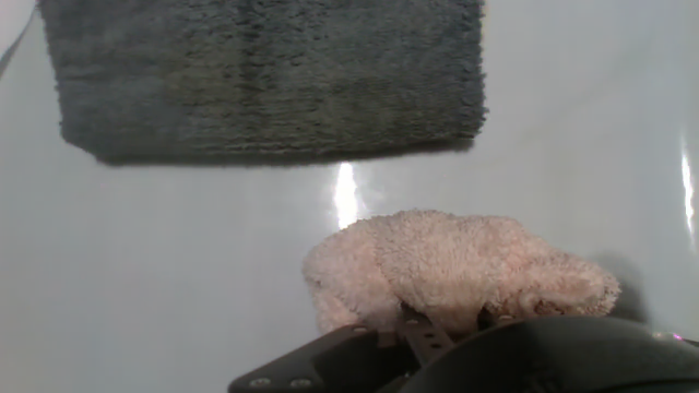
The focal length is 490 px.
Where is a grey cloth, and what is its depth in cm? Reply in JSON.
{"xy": [198, 78], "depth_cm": 22.8}
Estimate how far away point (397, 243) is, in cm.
15.6
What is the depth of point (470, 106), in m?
0.241
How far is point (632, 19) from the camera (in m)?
0.270
